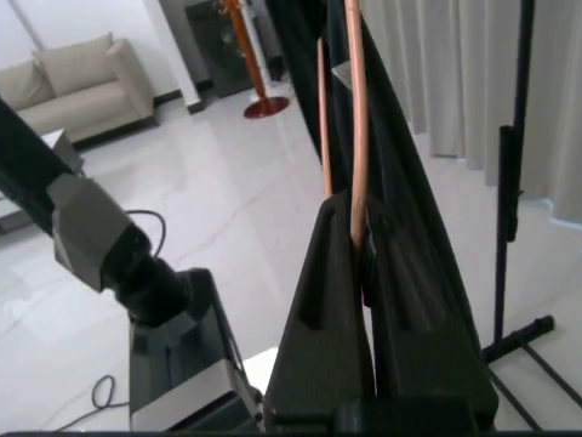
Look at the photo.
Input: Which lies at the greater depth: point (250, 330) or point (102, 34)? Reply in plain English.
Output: Point (102, 34) lies farther out.
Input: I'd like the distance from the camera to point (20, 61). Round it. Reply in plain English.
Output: Around 363 cm.
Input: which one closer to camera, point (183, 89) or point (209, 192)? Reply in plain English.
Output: The closer one is point (209, 192).
